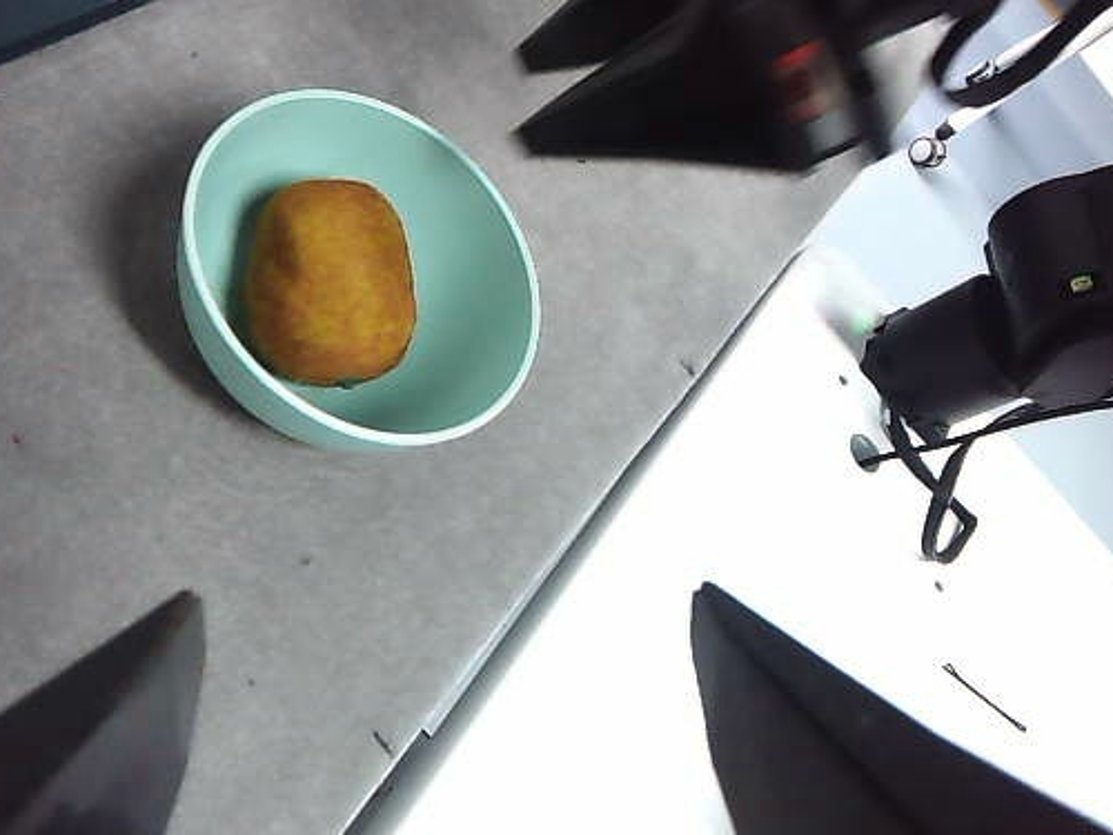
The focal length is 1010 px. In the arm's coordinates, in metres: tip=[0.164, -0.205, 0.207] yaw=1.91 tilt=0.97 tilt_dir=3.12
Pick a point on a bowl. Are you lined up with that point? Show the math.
Bowl: pixel (479, 283)
Spot straight below the gripper: (127, 803)
Offset right in the image ≈ 0.088 m
Offset up in the image ≈ 0.171 m
Image right, in the arm's axes = (cos(yaw), sin(yaw)) = (cos(1.91), sin(1.91)) = (-0.333, 0.943)
Image up, in the arm's axes = (-sin(yaw), cos(yaw)) = (-0.943, -0.333)
Move = offset right × image right + offset up × image up = 0.088 × (-0.333, 0.943) + 0.171 × (-0.943, -0.333) = (-0.191, 0.026) m
New position = tip + move = (0.164, -0.205) + (-0.191, 0.026) = (-0.027, -0.179) m
Distance to move = √((-0.191)² + 0.026²) = 0.193 m
Lined up (within 0.02 m)? 0.193 ≥ 0.02, so no
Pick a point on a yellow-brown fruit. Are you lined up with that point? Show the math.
Yellow-brown fruit: pixel (330, 279)
Spot straight below the gripper: (127, 803)
Offset right in the image ≈ 0.028 m
Offset up in the image ≈ 0.145 m
Image right, in the arm's axes = (cos(yaw), sin(yaw)) = (cos(1.91), sin(1.91)) = (-0.333, 0.943)
Image up, in the arm's axes = (-sin(yaw), cos(yaw)) = (-0.943, -0.333)
Move = offset right × image right + offset up × image up = 0.028 × (-0.333, 0.943) + 0.145 × (-0.943, -0.333) = (-0.146, -0.022) m
New position = tip + move = (0.164, -0.205) + (-0.146, -0.022) = (0.018, -0.227) m
Distance to move = √((-0.146)² + (-0.022)²) = 0.148 m
Lined up (within 0.02 m)? 0.148 ≥ 0.02, so no
